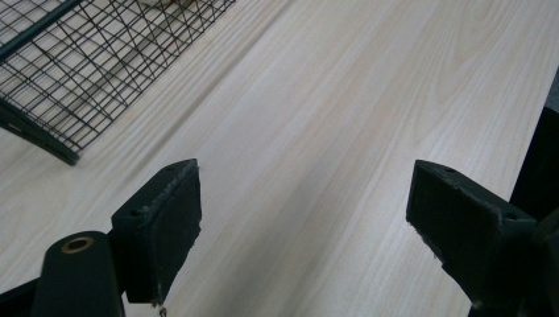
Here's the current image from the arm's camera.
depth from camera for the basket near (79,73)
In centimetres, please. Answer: About 19.8 cm from the camera.
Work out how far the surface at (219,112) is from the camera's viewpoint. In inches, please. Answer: Roughly 7.8 in from the viewpoint.
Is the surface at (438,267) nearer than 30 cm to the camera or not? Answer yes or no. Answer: Yes
